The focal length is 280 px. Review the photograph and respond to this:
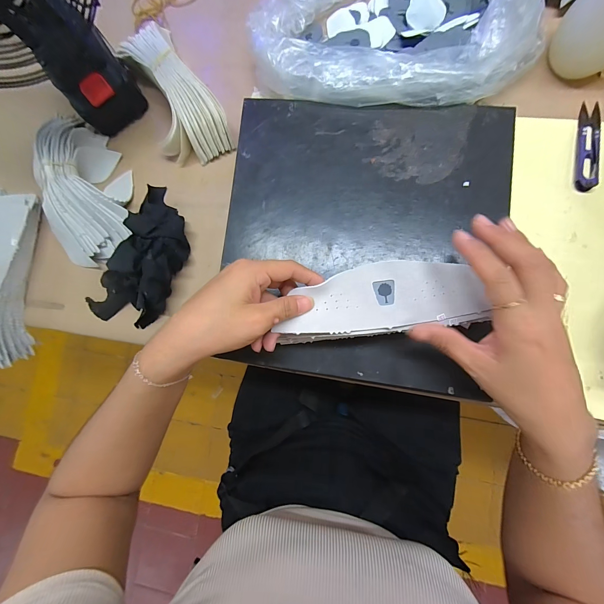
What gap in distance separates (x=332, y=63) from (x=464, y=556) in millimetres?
635

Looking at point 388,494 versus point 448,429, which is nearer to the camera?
point 388,494

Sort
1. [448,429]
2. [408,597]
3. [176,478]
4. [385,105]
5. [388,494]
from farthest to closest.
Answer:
[176,478] → [448,429] → [388,494] → [385,105] → [408,597]

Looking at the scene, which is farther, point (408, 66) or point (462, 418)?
point (462, 418)

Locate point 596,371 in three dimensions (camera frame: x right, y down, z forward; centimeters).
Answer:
(29.3, 6.9, 28.1)

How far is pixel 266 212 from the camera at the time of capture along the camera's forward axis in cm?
32.0

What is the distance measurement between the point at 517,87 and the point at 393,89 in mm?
153

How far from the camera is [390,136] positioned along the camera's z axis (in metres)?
0.31

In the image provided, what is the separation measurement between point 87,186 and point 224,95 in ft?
0.66

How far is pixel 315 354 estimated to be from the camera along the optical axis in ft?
0.97

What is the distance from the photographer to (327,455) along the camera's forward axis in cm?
37.5

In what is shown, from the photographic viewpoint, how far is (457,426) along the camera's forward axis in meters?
0.47

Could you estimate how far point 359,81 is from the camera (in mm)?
300

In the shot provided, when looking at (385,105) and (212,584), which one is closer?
(212,584)

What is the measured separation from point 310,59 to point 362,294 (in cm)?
26.7

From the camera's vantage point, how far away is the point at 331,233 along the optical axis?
309mm

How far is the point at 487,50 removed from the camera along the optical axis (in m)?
0.28

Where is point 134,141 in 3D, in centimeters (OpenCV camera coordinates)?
(-22.5, -21.6, 38.0)

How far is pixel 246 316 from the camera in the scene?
210 millimetres

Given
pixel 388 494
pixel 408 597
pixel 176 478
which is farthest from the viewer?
pixel 176 478

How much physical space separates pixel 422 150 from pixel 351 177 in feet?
0.26

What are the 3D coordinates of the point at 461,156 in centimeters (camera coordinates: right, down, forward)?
(16.9, -15.4, 29.9)

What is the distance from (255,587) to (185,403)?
1006 millimetres
